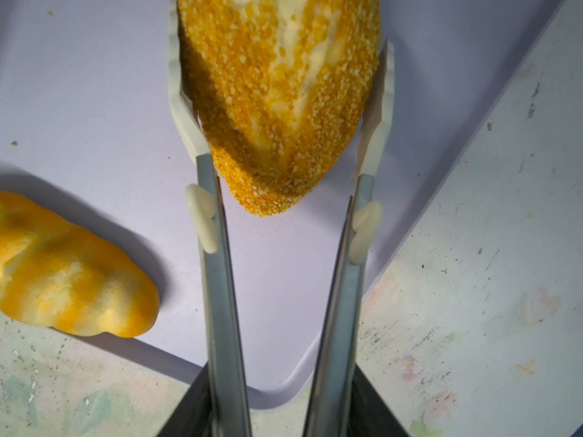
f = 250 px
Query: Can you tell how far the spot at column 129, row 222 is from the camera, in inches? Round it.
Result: 6 in
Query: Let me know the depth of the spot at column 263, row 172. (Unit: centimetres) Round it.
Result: 11 cm
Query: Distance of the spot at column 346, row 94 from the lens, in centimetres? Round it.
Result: 11 cm
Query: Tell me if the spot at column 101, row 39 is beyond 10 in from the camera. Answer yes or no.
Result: No
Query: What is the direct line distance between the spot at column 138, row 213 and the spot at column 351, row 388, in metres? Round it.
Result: 0.16 m
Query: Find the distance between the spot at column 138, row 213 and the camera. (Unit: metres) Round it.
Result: 0.16 m
